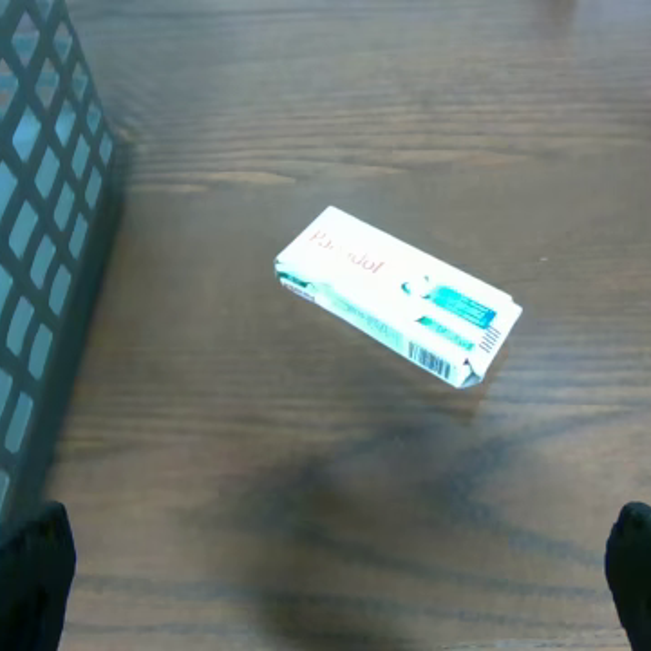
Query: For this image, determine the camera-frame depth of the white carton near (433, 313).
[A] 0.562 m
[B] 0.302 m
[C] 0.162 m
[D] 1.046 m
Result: [B] 0.302 m
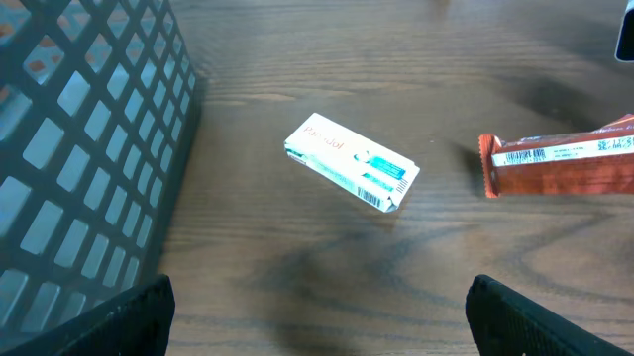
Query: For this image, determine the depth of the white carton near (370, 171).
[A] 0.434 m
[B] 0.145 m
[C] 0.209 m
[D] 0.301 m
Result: [D] 0.301 m
